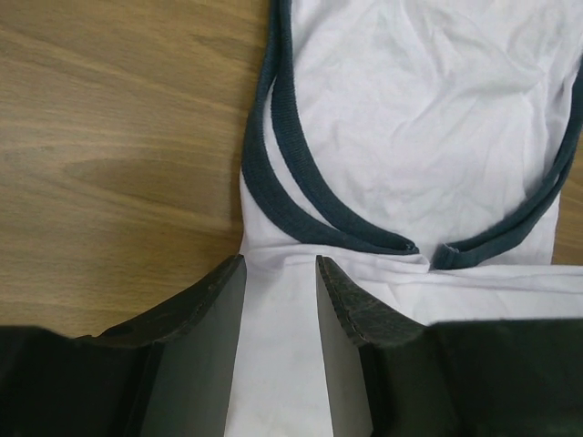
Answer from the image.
**How far is the spot at pixel 561,114 located from the spot at pixel 373,167?
(1) 8.1 cm (2) 16.8 cm**
(2)

**What distance is the spot at pixel 63,213 from the camera at?
(1) 16.5 cm (2) 8.2 cm**
(1)

**What's the camera depth reading for the spot at pixel 315,20?
(1) 31.1 cm (2) 12.2 cm (3) 7.6 cm (4) 19.5 cm**
(4)

**the depth at the spot at pixel 288,134?
(1) 18.4 cm (2) 12.4 cm**
(1)

**Check whether the distance from the camera to the spot at pixel 373,167 is below 50 cm.
(1) Yes (2) No**
(1)

